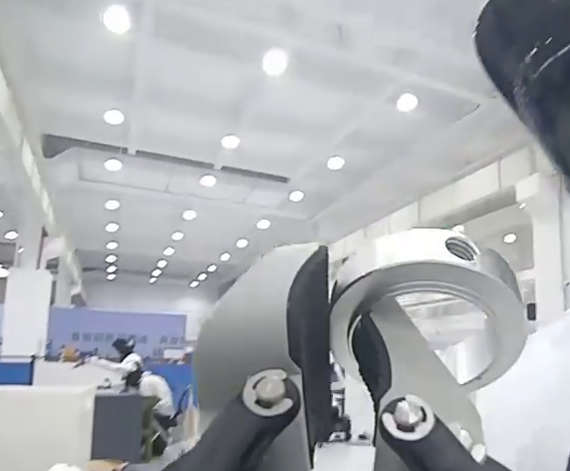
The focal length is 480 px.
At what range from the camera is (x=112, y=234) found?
27.021 ft

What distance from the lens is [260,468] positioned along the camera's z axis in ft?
0.263

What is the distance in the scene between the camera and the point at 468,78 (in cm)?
593.0

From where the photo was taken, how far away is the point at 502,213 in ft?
23.331

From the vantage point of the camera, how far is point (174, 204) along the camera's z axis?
836.3cm

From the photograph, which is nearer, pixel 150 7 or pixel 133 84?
pixel 150 7

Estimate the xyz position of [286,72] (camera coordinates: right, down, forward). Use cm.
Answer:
(3.2, -200.3, 617.1)

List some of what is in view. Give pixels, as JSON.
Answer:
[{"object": "large silver metal ring", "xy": [453, 320]}]

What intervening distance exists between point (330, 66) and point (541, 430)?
614.3cm

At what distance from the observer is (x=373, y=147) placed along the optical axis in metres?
7.336

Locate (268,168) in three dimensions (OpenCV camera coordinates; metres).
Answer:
(-0.252, -1.084, 8.046)

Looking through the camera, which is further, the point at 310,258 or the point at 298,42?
the point at 298,42

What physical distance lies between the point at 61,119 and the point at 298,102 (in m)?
3.509

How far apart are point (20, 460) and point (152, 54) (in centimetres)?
584.7

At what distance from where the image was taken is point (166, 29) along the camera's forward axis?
580.0cm

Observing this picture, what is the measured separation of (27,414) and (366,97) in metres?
6.010

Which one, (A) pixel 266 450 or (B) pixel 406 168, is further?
(B) pixel 406 168

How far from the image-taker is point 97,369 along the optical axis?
14.671 ft
